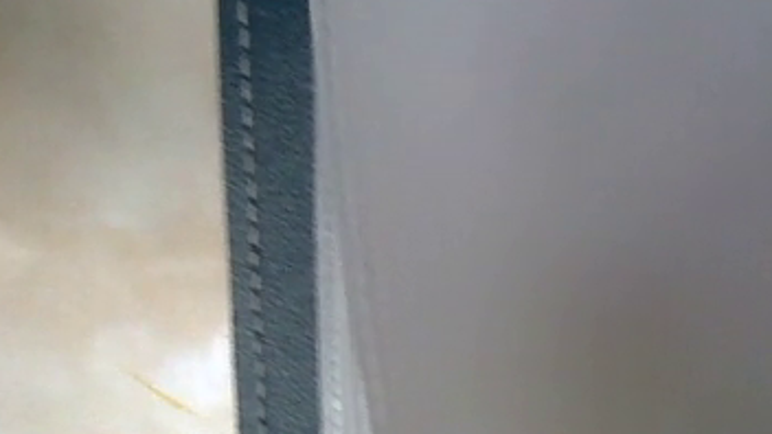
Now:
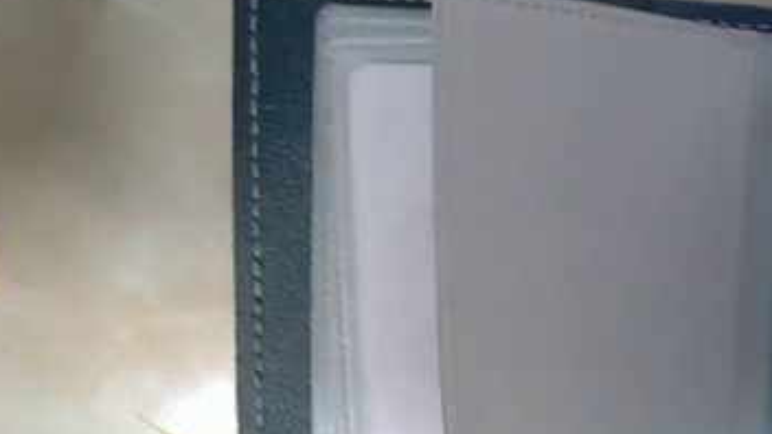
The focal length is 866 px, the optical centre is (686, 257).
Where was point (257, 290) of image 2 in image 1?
[254, 237]
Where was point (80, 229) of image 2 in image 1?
[58, 156]
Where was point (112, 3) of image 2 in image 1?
out of view
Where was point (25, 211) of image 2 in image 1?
out of view
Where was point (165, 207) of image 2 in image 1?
[152, 133]
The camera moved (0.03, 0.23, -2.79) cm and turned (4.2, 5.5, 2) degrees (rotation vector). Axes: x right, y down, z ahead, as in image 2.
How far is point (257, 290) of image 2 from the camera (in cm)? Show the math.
Match in image 1: (254, 237)
Lens distortion: small
With the camera's turn undone = (254, 237) rotated by (-4.2, -5.5, -2) degrees = (144, 319)
Parallax in x = 144 - 257 = -113 px
Pixels from centre = 144 - 686 = -542 px
Depth = (focal length * move right - pixels from centre * move ahead) / parallax = (866 * 0.03 - (-542) * (-2.79)) / (-113) = (25.98 - 1512.18) / (-113) = -1486.2 / (-113) = 13.2 cm
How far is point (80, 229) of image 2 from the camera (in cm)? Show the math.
Match in image 1: (58, 156)
Lens distortion: too large to triangulate
Estimated depth ≈ 13.4 cm
